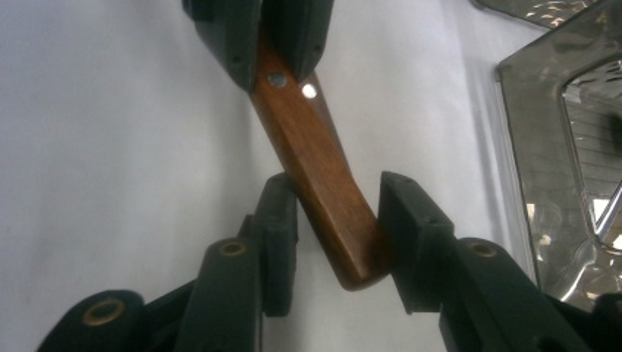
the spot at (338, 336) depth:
11.7 centimeters
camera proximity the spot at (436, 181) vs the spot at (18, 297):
the spot at (18, 297)
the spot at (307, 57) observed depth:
9.5 centimeters
